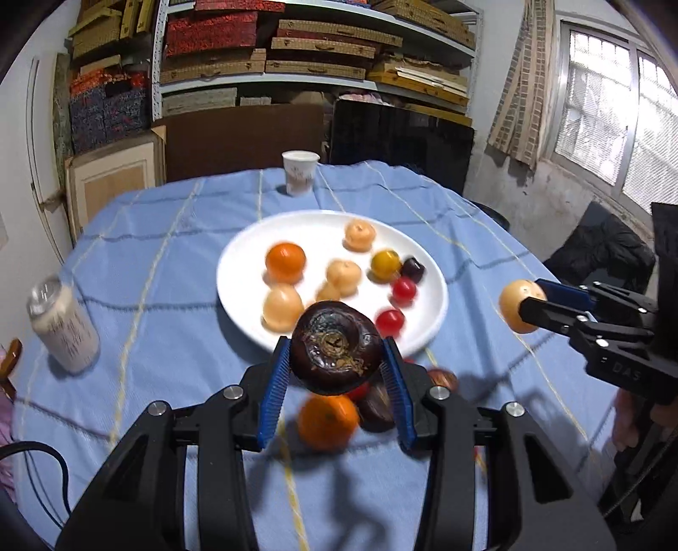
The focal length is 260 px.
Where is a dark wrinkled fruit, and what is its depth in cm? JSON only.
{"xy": [335, 349], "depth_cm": 10.9}
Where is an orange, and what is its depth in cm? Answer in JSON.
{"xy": [328, 421], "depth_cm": 15.6}
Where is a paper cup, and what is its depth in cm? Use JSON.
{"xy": [300, 165], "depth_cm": 46.3}
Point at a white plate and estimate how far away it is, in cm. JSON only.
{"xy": [316, 232], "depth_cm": 37.2}
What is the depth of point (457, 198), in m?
0.59
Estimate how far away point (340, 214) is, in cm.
38.2
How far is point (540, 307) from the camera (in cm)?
13.1
